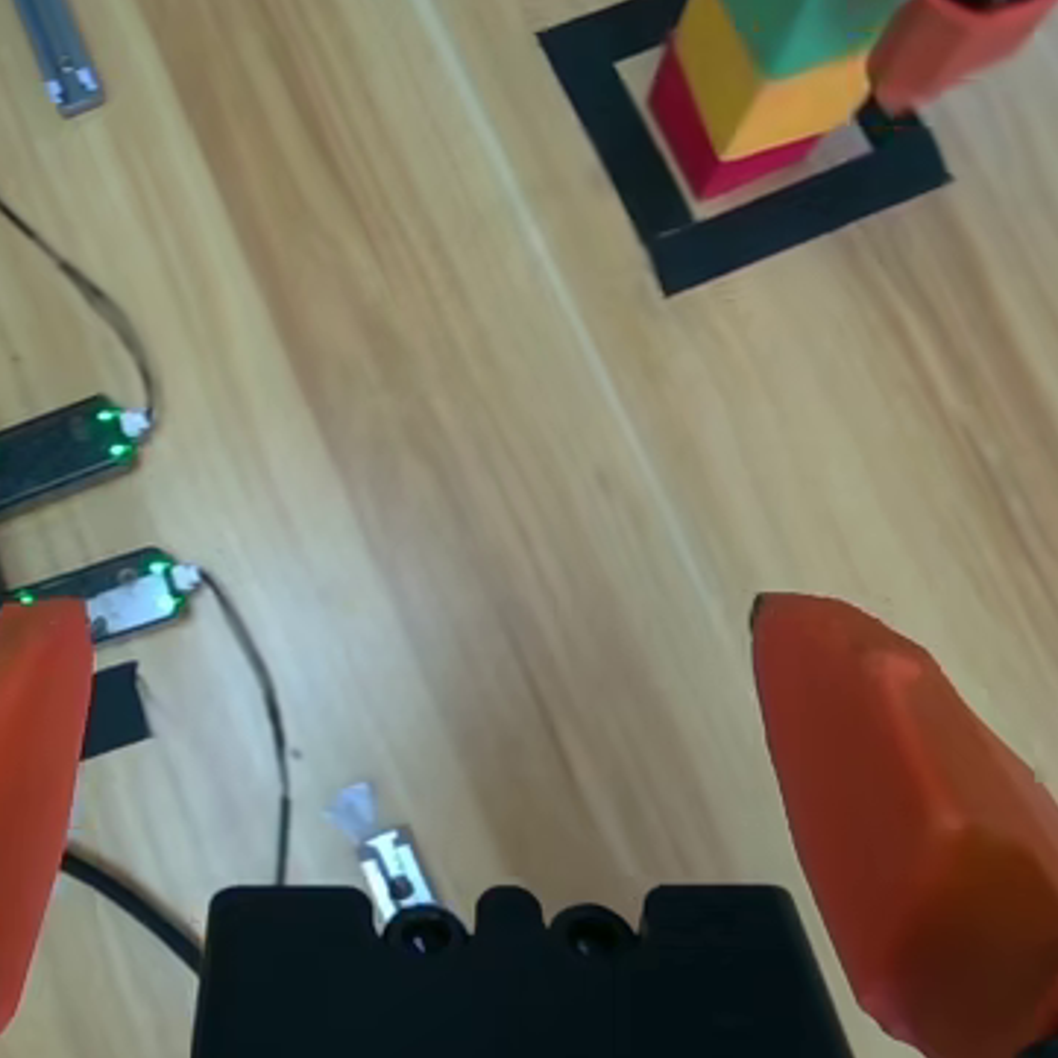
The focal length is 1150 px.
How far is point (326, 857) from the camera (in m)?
0.352
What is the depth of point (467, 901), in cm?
34.9
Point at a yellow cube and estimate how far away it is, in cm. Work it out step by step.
Pixel: (751, 109)
Edge pixels: (674, 46), (834, 126)
Span in the image = √((834 − 674)² + (126 − 46)²) = 179 px
Physical span ≈ 5.2 cm
Depth = focal length × physical span / span in the image = 1150 × 5.2 / 179 = 33.4 cm
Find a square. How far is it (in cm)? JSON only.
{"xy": [693, 253], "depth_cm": 37.1}
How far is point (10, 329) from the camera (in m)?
0.378
